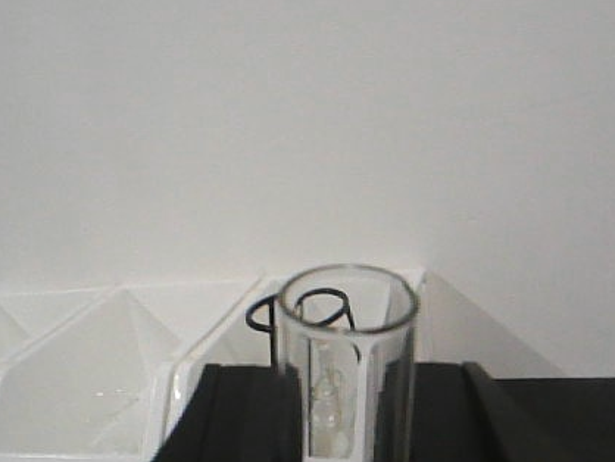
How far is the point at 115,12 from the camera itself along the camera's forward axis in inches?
26.06

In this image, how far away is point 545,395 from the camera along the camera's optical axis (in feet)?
2.02

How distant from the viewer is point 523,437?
9.0cm

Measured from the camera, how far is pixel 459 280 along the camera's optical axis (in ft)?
2.11

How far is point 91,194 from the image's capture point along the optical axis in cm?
72.7

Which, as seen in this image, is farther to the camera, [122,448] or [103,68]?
[103,68]

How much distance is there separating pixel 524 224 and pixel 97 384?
1.330 feet

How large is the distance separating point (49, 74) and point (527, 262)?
1.551ft

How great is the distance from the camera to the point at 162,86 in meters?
0.67

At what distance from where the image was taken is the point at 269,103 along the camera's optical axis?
64.5 cm

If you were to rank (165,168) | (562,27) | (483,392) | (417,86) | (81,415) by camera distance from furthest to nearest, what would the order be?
(165,168) > (81,415) > (417,86) > (562,27) > (483,392)

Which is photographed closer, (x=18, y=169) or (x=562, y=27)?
(x=562, y=27)

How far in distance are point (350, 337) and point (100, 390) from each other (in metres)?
0.62

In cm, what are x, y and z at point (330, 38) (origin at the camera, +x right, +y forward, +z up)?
(1.9, 61.2, 16.2)

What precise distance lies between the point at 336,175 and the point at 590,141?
21.4 centimetres

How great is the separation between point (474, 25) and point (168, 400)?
370mm

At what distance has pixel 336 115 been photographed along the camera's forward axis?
2.069ft

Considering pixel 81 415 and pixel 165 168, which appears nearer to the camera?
pixel 81 415

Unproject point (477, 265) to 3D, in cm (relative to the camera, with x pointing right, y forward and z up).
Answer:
(14.9, 63.3, -3.0)

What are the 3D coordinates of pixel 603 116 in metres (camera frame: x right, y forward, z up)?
(0.234, 0.567, 0.090)

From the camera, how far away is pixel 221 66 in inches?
25.50

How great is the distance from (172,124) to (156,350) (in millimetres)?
228

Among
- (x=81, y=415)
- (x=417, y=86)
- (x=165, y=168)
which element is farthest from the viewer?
(x=165, y=168)
